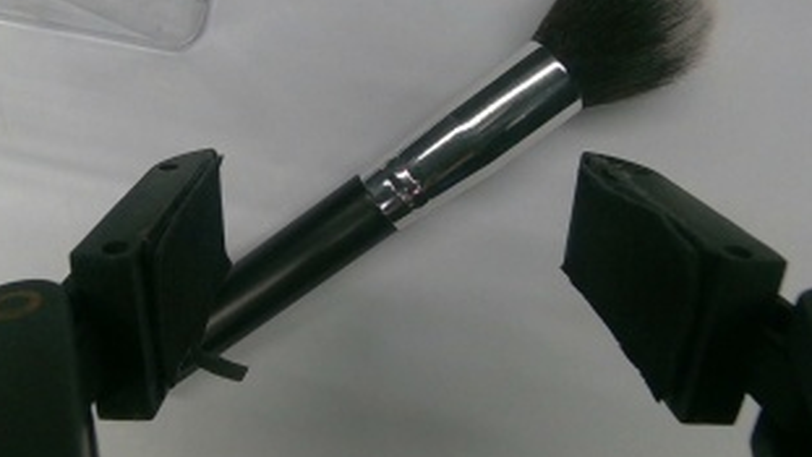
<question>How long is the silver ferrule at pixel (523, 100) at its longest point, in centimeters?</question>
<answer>5.1 cm</answer>
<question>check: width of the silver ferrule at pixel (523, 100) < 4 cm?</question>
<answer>yes</answer>
